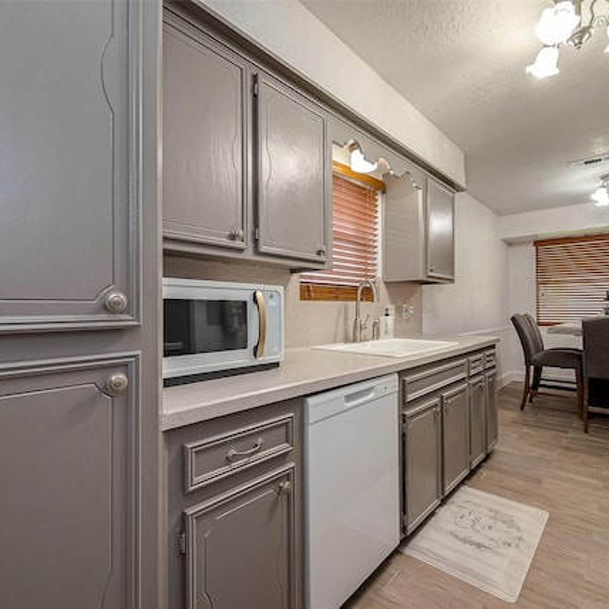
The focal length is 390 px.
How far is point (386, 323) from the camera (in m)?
2.76
